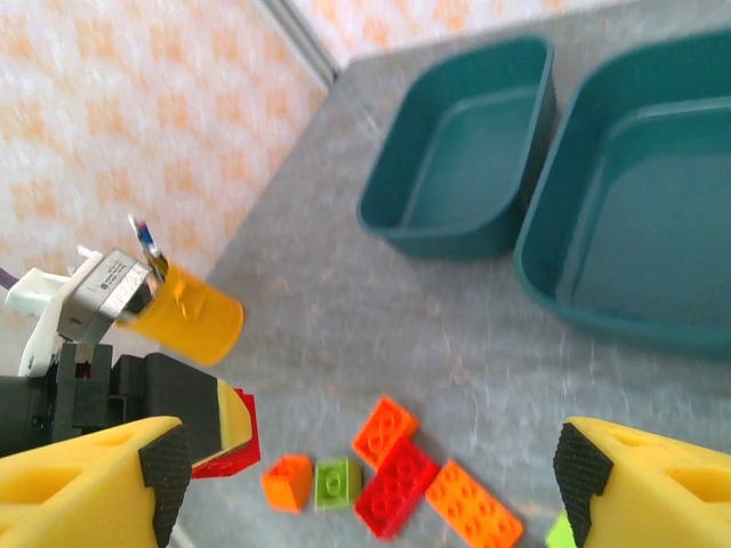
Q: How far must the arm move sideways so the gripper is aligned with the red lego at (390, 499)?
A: 14 millimetres to the right
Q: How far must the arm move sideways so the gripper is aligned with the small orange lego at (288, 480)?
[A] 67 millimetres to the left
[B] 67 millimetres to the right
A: A
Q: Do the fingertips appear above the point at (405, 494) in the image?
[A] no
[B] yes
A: B
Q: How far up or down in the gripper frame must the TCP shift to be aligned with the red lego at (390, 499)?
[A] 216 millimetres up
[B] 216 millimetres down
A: B
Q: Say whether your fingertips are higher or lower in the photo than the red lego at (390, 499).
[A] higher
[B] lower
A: A
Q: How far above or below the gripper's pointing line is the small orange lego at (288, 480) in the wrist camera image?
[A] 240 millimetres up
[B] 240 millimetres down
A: B
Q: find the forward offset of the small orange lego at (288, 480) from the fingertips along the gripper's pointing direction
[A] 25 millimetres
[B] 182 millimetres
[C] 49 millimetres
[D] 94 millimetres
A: B
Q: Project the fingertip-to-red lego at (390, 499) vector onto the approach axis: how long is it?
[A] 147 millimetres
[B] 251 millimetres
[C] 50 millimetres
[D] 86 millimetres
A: A
